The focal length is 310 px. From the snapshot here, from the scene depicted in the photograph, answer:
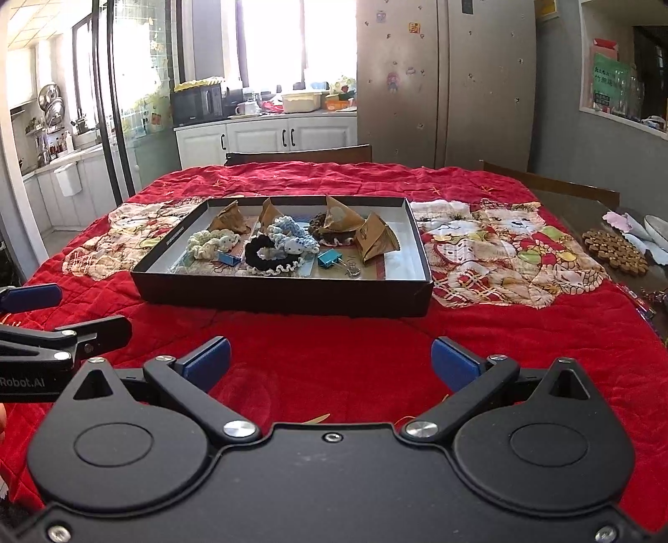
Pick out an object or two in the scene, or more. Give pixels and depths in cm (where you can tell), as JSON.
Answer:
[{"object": "pale blue scrunchie", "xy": [289, 234], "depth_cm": 39.0}, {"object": "blue binder clip", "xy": [331, 258], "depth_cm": 35.8}, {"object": "round brown beaded mat", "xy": [613, 251]}, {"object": "black scrunchie", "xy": [266, 255], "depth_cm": 35.6}]

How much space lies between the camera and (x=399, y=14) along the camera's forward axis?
1.08m

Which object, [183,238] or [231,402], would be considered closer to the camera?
[231,402]

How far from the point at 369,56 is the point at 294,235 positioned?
1.27 m

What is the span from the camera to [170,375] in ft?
0.24

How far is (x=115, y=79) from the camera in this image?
4.388 feet

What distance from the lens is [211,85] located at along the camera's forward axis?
175.3 centimetres

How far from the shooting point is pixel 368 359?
248 millimetres

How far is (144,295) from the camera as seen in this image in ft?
1.02

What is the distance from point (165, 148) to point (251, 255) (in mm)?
2250

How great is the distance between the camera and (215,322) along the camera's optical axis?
291 millimetres

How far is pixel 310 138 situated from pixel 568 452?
78.25 inches

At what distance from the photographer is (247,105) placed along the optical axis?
1.89 meters

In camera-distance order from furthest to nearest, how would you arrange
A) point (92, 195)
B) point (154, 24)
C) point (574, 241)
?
1. point (92, 195)
2. point (154, 24)
3. point (574, 241)

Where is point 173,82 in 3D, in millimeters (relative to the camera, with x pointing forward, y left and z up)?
(1940, 1260, 1432)

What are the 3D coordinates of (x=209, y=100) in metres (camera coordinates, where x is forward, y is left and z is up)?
(1.808, 0.836, 1.112)

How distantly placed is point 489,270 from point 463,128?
49.70 inches

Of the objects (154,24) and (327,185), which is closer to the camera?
(327,185)
